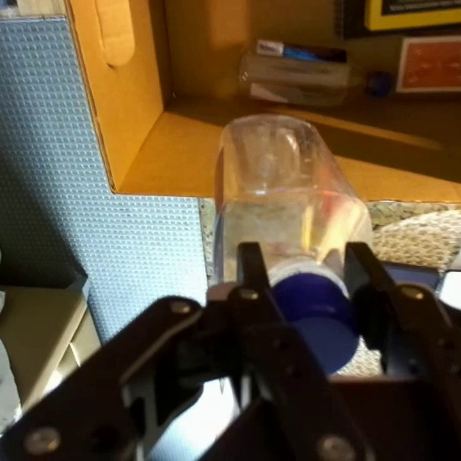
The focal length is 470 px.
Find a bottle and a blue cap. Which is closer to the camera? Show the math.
Bottle: pixel (291, 209), depth ≈ 18.4 cm
Blue cap: pixel (311, 299), depth ≈ 14.6 cm
Comparison: 14.6 < 18.4
Closer: blue cap
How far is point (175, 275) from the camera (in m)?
1.976
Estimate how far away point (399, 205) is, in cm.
57.7
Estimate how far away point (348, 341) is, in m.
0.144
